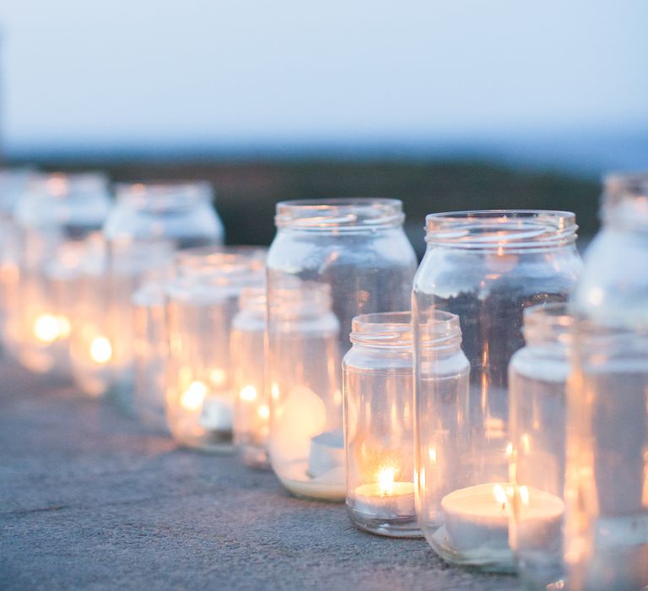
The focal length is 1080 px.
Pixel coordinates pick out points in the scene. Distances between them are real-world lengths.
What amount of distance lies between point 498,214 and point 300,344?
2.01 ft

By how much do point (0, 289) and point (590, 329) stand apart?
3.51m

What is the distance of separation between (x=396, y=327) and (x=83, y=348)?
1965 millimetres

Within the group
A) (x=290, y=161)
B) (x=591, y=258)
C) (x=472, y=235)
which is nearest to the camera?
(x=591, y=258)

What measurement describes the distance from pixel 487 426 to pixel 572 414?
39 centimetres

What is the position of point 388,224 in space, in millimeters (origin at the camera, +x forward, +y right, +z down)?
(2256, 135, -149)

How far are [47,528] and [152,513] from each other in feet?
0.69

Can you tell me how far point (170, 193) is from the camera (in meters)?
3.24

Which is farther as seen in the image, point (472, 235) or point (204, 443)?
point (204, 443)

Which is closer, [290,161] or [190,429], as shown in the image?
[190,429]

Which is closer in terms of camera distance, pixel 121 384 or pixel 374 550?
pixel 374 550

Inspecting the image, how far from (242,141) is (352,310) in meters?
28.3

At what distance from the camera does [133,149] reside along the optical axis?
21.2 metres

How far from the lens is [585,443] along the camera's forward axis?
1478mm

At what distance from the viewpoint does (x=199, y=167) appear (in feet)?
31.9

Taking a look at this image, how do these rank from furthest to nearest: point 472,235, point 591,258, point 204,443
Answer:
point 204,443 > point 472,235 > point 591,258

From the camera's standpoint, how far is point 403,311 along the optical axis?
7.38ft

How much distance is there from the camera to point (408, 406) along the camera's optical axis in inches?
79.6

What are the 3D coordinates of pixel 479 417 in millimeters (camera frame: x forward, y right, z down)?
(1855, 268, 210)

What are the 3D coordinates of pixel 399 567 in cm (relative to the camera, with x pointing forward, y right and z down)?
(180, 13, 45)

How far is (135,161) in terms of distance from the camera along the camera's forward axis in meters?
10.5

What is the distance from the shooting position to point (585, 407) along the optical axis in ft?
4.81

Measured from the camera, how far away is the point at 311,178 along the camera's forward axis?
8.38 meters
